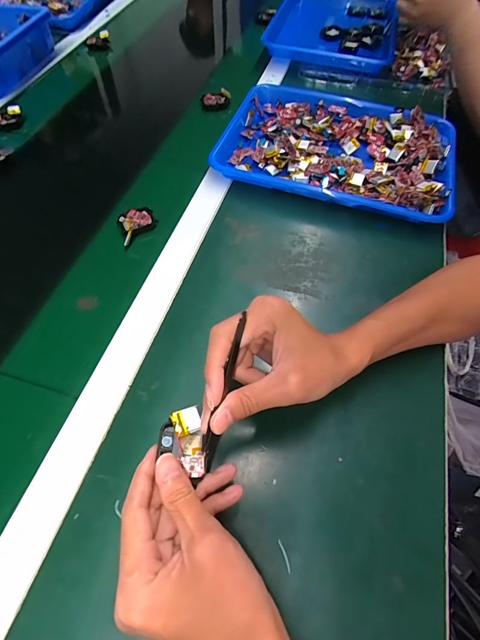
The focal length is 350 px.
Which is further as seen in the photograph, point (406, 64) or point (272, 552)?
point (406, 64)

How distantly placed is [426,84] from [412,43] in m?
0.146

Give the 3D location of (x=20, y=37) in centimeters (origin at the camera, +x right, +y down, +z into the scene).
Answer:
(-40.1, -51.5, 63.9)

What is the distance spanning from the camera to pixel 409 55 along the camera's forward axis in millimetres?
695

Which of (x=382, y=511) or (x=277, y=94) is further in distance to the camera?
(x=277, y=94)

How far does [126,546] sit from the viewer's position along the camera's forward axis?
0.208 m

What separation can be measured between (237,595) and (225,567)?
16 millimetres

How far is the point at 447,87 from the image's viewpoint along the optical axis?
67.0 cm

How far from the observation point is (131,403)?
334 mm

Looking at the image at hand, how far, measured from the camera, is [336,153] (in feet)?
1.740

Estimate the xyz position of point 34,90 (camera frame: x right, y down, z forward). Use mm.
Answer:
(-393, -439, 669)

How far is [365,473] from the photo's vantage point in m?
0.304

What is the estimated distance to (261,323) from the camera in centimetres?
25.1

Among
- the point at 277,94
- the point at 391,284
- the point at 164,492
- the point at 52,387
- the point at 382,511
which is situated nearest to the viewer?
the point at 164,492

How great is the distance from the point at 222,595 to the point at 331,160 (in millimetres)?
508

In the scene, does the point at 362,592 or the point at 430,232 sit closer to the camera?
the point at 362,592

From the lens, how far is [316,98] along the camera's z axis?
1.909ft

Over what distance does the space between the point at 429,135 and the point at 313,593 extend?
593 mm

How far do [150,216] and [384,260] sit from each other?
0.304m

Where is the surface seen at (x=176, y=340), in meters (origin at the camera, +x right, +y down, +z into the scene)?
(-0.067, 0.022, 0.368)

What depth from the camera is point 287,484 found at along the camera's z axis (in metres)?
0.300

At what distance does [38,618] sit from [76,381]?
183 mm

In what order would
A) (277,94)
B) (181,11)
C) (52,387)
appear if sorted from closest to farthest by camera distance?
(52,387)
(277,94)
(181,11)
